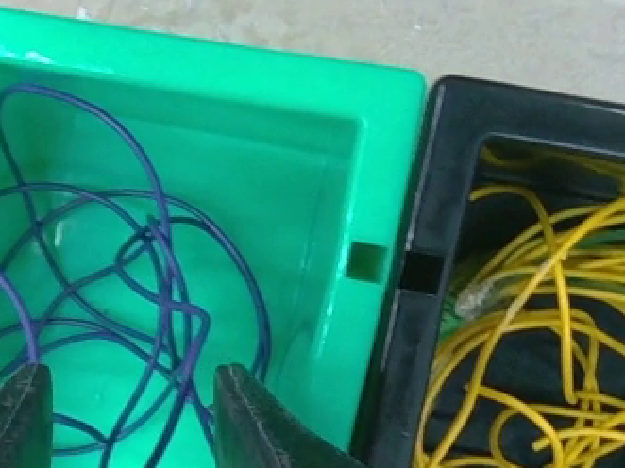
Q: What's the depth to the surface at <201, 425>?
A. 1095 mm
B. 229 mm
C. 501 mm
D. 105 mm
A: B
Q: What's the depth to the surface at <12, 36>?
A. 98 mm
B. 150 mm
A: B
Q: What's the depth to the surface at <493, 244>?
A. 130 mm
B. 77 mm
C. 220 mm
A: C
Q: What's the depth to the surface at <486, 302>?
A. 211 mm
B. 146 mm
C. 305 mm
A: A
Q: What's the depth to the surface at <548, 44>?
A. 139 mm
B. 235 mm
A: B
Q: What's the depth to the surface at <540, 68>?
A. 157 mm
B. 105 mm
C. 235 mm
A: C
